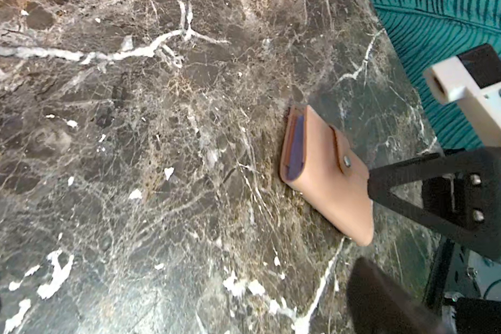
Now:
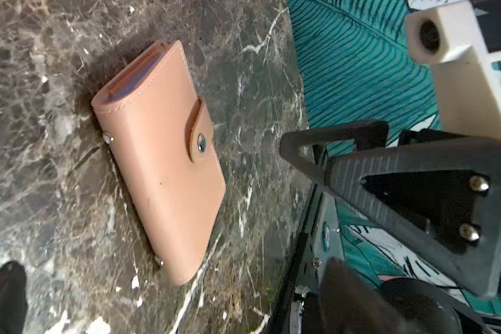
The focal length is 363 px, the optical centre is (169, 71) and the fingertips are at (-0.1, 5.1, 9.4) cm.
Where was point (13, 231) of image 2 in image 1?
[196, 218]
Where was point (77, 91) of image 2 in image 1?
[216, 134]
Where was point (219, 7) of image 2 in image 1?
[308, 51]
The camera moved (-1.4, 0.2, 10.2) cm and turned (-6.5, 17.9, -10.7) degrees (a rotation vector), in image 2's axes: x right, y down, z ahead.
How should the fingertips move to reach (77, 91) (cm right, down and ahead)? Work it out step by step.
Match in image 1: (216, 134)
Lens distortion: small, but non-square pixels can throw off triangulation
Depth ~ 16.7 cm
Right of the camera = (x - centre x) * depth / focal length = (77 - 169) * 16.7 / 363 = -4.2 cm
Down from the camera = (y - centre y) * depth / focal length = (91 - 71) * 16.7 / 363 = 0.9 cm
Offset = (right, down, depth) - fingertips = (-4.2, 0.9, 16.7) - (-0.1, 5.1, 9.4) = (-4.1, -4.2, 7.3) cm
Between the fingers? no
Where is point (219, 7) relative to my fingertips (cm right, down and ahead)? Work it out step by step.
Match in image 1: (308, 51)
Lens distortion: small
Without the rotation = (308, 51) rotated by (6.5, -17.9, 10.7) degrees = (194, 26)
Shift in x = 194 - 219 = -25 px
Pixels from centre = 194 - 169 = 25 px
Depth = (focal length * move right - pixels from centre * move ahead) / shift = (363 * (-1.4) - 25 * 10.2) / (-25) = (-508.2 - 255) / (-25) = -763.2 / (-25) = 30.5 cm
Right of the camera ~ 4.2 cm
Down from the camera ~ -5.1 cm
Offset = (right, down, depth) - fingertips = (4.2, -5.1, 30.5) - (-0.1, 5.1, 9.4) = (4.3, -10.2, 21.1) cm
Between the fingers? no
